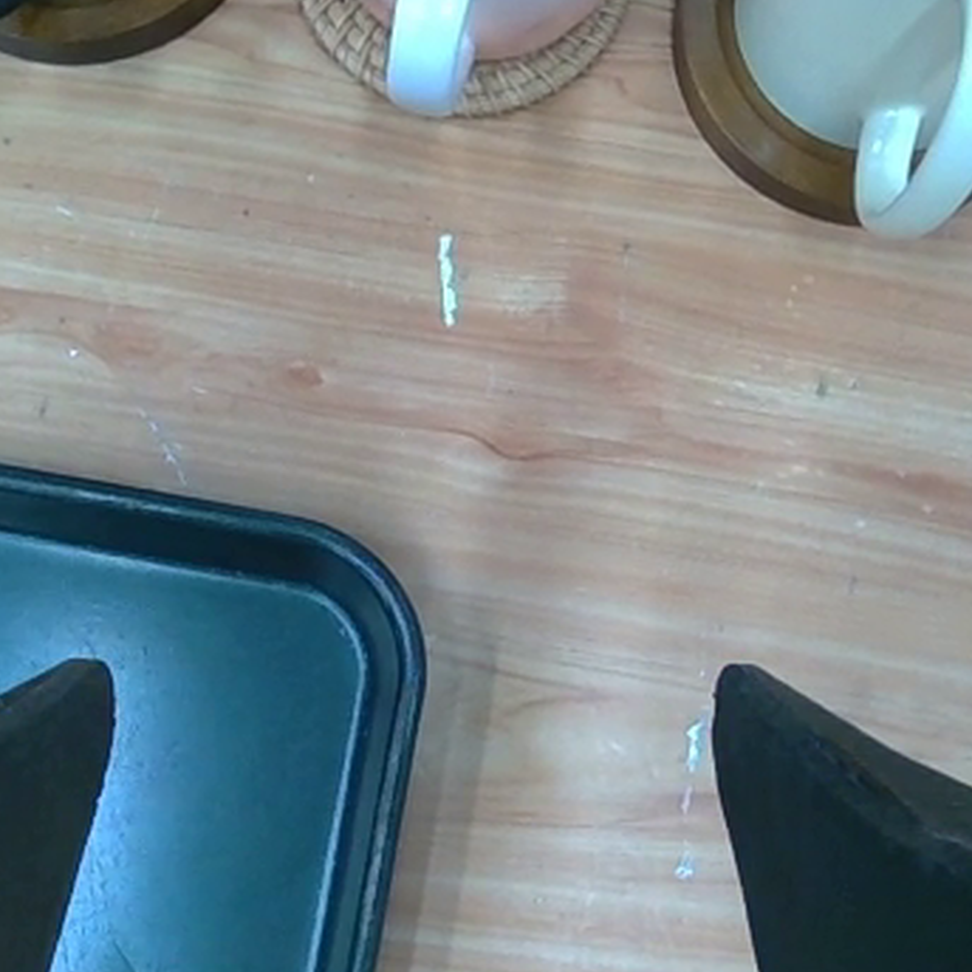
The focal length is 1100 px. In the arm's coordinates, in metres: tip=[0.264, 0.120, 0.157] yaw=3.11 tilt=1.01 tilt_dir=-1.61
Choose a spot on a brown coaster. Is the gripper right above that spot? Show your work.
Brown coaster: pixel (786, 162)
Spot straight below the gripper: (415, 702)
Error right in the image ≈ 0.100 m
Error up in the image ≈ 0.147 m
Image right, in the arm's axes = (cos(yaw), sin(yaw)) = (cos(3.11), sin(3.11)) = (-1.000, 0.032)
Image up, in the arm's axes = (-sin(yaw), cos(yaw)) = (-0.032, -1.000)
Move = error right × image right + error up × image up = 0.100 × (-1.000, 0.032) + 0.147 × (-0.032, -1.000) = (-0.105, -0.144) m
Goal = tip + move = (0.264, 0.120) + (-0.105, -0.144) = (0.159, -0.024) m
Distance to move = √((-0.105)² + (-0.144)²) = 0.178 m
Lined up (within 0.02 m)? 0.178 ≥ 0.02, so no
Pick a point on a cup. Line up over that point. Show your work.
Cup: pixel (899, 4)
Spot straight below the gripper: (415, 702)
Error right in the image ≈ 0.106 m
Error up in the image ≈ 0.154 m
Image right, in the arm's axes = (cos(yaw), sin(yaw)) = (cos(3.11), sin(3.11)) = (-1.000, 0.032)
Image up, in the arm's axes = (-sin(yaw), cos(yaw)) = (-0.032, -1.000)
Move = error right × image right + error up × image up = 0.106 × (-1.000, 0.032) + 0.154 × (-0.032, -1.000) = (-0.111, -0.151) m
Goal = tip + move = (0.264, 0.120) + (-0.111, -0.151) = (0.153, -0.031) m
Distance to move = √((-0.111)² + (-0.151)²) = 0.187 m
Lined up already (within 0.02 m)? 0.187 ≥ 0.02, so no
